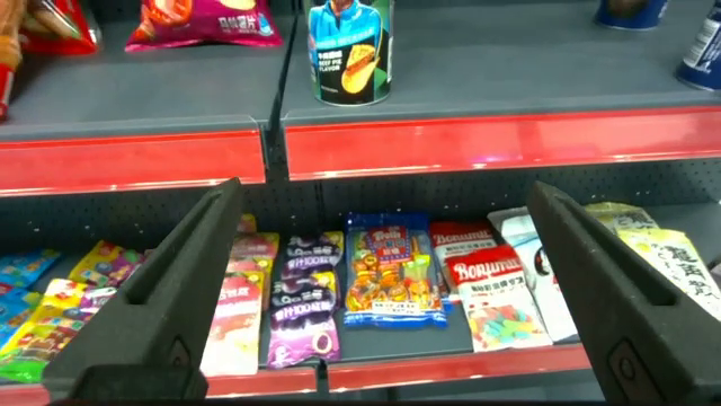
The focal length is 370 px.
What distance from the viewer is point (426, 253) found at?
2.153 feet

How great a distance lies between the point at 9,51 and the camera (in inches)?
12.69

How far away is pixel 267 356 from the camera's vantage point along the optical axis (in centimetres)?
55.4

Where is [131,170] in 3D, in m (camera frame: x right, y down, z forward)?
(-0.172, -0.030, 0.272)

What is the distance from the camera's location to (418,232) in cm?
68.9

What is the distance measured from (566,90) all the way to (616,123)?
0.159 ft

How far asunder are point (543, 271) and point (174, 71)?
1.983ft

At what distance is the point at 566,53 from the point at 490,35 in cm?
8.5

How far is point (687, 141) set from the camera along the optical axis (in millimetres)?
291

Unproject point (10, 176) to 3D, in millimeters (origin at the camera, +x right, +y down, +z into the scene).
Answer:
(-265, -26, 274)

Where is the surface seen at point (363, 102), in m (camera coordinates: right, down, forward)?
(0.001, -0.084, 0.285)

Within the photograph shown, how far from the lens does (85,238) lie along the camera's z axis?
72.2 cm

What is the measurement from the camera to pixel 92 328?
0.238 feet

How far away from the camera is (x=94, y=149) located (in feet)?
0.88

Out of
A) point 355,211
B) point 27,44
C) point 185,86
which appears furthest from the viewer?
point 355,211

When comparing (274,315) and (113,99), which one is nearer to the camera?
(113,99)

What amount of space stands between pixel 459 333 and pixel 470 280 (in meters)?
0.09

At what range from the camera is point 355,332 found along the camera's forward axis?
1.893 ft

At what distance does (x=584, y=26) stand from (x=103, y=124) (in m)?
0.50

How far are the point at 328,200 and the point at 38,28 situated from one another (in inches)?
17.83

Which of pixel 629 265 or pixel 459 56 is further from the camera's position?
pixel 459 56

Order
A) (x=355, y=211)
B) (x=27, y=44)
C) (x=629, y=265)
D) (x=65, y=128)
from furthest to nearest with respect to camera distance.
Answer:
(x=355, y=211), (x=27, y=44), (x=65, y=128), (x=629, y=265)

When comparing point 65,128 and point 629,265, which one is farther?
point 65,128
